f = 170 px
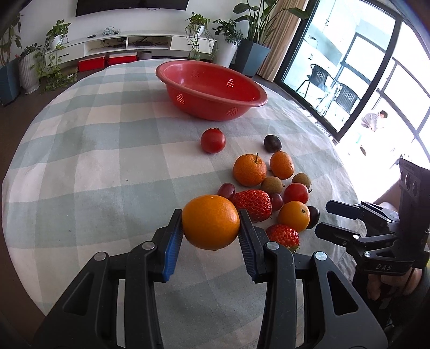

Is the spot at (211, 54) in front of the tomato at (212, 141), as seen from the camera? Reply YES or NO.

NO

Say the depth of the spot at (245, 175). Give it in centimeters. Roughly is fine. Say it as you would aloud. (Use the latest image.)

Eighteen centimetres

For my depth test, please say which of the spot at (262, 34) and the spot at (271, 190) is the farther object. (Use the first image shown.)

The spot at (262, 34)

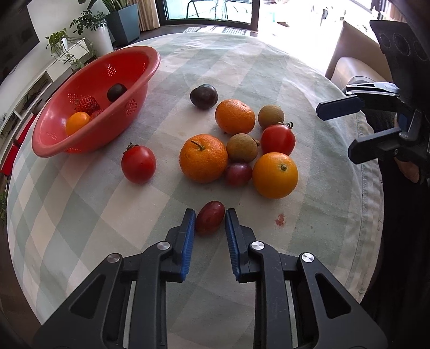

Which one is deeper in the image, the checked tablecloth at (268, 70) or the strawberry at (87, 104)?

The checked tablecloth

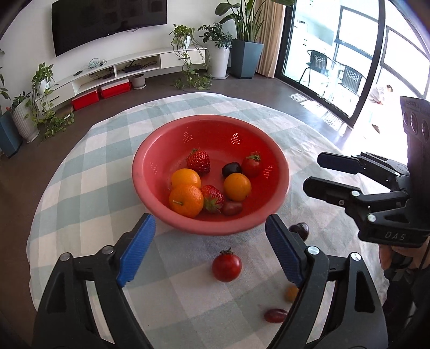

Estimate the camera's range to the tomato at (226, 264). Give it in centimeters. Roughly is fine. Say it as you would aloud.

Fifteen centimetres

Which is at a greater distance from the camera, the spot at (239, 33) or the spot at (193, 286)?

The spot at (239, 33)

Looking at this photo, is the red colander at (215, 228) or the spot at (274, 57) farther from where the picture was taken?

The spot at (274, 57)

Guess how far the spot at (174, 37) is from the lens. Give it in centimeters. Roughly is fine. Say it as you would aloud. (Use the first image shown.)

One hundred thirty-five centimetres

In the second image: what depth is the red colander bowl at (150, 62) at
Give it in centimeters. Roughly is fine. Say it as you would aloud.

Fifteen centimetres

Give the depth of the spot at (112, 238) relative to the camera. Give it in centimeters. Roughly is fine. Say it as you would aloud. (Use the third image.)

Eighteen centimetres

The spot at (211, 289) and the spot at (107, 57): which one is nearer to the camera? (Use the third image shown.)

The spot at (211, 289)

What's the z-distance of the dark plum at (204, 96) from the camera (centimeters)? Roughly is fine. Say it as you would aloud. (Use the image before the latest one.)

Seventeen centimetres

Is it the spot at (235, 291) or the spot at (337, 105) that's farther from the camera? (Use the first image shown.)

The spot at (337, 105)

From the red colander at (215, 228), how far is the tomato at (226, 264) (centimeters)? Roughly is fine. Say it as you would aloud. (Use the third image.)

Five centimetres

